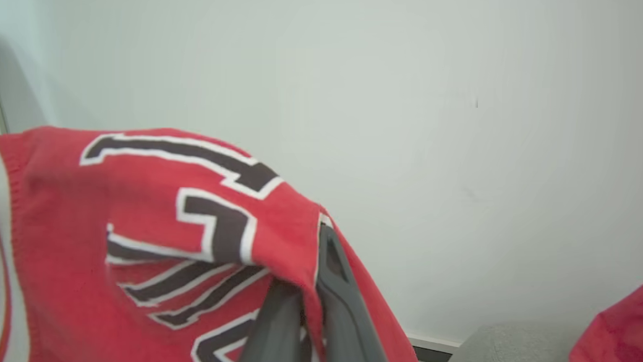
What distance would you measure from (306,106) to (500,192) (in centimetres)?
40.6

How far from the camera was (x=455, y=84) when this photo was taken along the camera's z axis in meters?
0.54

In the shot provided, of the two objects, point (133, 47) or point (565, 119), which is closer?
point (565, 119)

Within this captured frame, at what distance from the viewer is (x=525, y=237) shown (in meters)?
0.57

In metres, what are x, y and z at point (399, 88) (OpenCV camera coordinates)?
(0.141, -0.167, 0.569)

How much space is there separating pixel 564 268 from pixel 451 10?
51.8 centimetres

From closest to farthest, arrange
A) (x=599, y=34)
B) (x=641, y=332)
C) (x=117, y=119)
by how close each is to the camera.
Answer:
(x=641, y=332), (x=599, y=34), (x=117, y=119)

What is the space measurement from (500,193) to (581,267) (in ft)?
0.72

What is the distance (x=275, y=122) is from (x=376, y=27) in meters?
0.26

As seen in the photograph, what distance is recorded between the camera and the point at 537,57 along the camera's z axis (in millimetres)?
499

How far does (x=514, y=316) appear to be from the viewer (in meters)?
0.61

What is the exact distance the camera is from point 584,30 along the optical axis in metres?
0.47

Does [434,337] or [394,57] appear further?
[434,337]

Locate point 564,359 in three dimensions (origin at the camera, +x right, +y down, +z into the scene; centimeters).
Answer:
(26.3, 19.1, 29.7)

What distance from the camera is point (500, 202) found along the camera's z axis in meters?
0.57

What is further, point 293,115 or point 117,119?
point 117,119

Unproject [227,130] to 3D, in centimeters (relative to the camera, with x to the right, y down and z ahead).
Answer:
(-21.0, -11.2, 68.3)

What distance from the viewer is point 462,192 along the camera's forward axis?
1.904 ft

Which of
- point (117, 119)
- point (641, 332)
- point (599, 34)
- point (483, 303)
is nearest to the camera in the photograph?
point (641, 332)

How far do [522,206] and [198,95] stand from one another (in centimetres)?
69.9

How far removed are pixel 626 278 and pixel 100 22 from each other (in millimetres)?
1224

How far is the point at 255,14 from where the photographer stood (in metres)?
0.61

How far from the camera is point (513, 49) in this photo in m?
0.51
